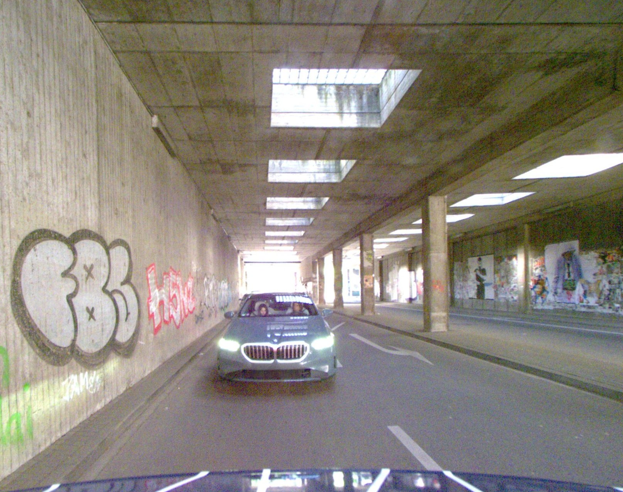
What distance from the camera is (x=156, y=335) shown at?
20.9 ft

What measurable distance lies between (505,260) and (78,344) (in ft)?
71.9

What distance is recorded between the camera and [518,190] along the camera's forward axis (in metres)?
13.5

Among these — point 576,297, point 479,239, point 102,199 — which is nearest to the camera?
point 102,199

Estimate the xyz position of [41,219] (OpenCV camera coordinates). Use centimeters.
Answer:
(-263, -26, 314)

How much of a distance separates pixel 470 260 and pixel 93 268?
24020 millimetres

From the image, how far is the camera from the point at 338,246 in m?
23.7

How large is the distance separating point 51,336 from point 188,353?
5859 mm

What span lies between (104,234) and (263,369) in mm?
2860

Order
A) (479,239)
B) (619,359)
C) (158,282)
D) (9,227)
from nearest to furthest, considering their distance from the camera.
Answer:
(9,227) < (158,282) < (619,359) < (479,239)

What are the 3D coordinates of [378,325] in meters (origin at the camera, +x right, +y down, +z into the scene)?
(2.49, 3.17, 13.94)

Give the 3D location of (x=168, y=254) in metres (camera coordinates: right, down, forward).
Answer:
(-3.27, 0.19, 7.62)

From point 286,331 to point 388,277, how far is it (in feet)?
113

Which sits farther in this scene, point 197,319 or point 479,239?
point 479,239

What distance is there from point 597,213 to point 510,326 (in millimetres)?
5791

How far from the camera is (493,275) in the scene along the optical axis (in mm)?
22113

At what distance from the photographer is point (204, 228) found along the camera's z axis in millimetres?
12831

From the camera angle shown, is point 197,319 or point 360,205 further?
point 360,205

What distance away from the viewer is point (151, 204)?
6.69 m

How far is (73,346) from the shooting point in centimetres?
348

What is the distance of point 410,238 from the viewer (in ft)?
84.4

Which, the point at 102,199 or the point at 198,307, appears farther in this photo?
the point at 198,307

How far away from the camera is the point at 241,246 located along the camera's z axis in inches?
1064
